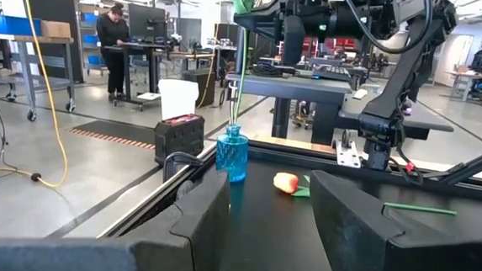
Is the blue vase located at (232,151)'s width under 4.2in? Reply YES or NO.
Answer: YES
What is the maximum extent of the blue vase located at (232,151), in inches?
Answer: I'd say 4.5in.
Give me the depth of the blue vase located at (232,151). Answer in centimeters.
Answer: I'd estimate 52.5cm.
